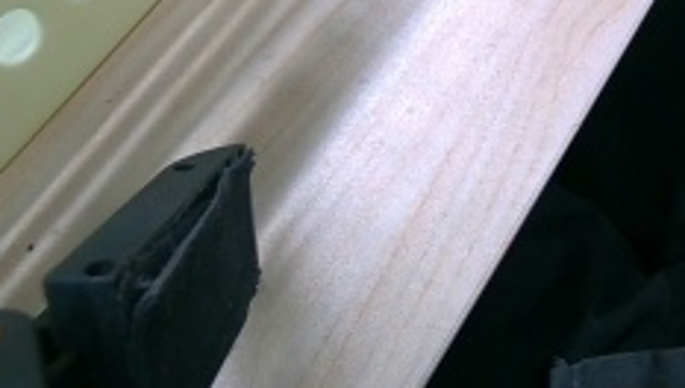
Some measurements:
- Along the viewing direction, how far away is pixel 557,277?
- 0.203 metres
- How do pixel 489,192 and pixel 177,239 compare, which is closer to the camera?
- Pixel 177,239
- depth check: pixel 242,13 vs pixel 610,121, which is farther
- Pixel 610,121
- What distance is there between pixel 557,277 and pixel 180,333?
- 0.156 metres
